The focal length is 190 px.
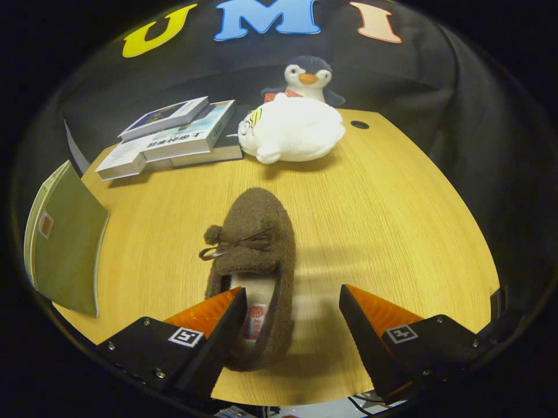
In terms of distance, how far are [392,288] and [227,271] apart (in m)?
0.198

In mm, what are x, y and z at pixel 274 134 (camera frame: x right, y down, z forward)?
(-10, -138, 287)

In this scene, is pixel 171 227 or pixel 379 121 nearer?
pixel 171 227

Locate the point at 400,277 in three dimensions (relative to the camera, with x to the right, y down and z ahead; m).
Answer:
(0.157, 0.102, 0.197)

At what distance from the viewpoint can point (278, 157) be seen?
0.299m

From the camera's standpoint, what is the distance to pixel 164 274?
0.225 meters

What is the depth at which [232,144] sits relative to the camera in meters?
0.341

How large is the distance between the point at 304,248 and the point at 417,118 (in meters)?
0.726

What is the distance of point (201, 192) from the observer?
12.32 inches

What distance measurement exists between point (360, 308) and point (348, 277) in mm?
118

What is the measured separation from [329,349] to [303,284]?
10.1cm

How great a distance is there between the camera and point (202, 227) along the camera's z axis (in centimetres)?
26.9

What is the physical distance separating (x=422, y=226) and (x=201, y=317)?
0.314 m

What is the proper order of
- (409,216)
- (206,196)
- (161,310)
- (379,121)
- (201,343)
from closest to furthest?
(201,343) < (161,310) < (409,216) < (206,196) < (379,121)

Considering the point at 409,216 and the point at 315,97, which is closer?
the point at 409,216

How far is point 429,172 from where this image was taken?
0.316 metres

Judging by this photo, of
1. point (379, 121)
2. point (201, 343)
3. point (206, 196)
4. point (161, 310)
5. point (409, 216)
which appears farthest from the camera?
point (379, 121)

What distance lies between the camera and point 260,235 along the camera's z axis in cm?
17.3

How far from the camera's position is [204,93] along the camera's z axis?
1.726 feet

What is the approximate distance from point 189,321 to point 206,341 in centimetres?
2.3

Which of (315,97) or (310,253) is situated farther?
(315,97)

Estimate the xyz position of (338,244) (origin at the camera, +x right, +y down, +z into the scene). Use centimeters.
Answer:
(7.7, 5.2, 23.6)

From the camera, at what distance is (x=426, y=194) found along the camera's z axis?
10.94 inches
